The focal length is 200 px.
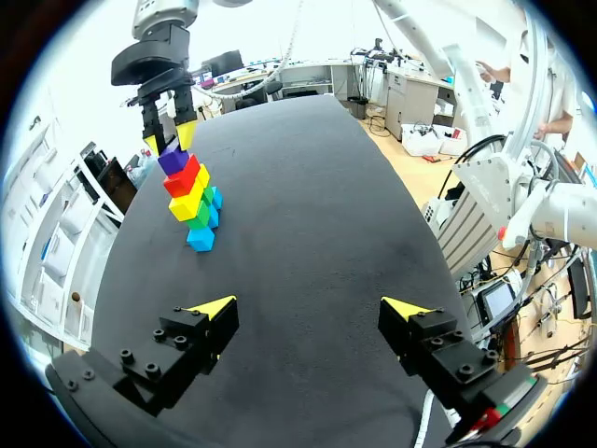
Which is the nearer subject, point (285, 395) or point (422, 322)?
point (422, 322)

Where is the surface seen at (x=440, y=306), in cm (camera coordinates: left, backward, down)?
(-16.7, -19.1, 9.8)

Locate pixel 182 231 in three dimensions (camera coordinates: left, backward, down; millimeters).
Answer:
(231, -310, 6)

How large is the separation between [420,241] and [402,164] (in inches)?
63.73

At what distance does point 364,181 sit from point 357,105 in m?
2.33

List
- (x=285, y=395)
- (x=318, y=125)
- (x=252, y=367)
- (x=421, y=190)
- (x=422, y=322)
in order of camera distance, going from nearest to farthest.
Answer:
(x=422, y=322) < (x=285, y=395) < (x=252, y=367) < (x=318, y=125) < (x=421, y=190)

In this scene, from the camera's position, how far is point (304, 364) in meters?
0.18

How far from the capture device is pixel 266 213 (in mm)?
313

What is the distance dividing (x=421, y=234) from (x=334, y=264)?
0.14 metres

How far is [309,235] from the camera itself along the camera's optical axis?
0.28 m

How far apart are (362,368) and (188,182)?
0.31 m

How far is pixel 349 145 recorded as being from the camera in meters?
0.42

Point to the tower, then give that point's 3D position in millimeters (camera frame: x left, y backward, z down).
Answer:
[192, 201], at (157, -235, -37)

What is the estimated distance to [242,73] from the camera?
6.629ft

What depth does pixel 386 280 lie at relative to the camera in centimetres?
22.5

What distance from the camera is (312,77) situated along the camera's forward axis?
87.77 inches

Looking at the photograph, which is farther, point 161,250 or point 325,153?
point 325,153

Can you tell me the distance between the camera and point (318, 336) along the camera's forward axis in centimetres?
19.4
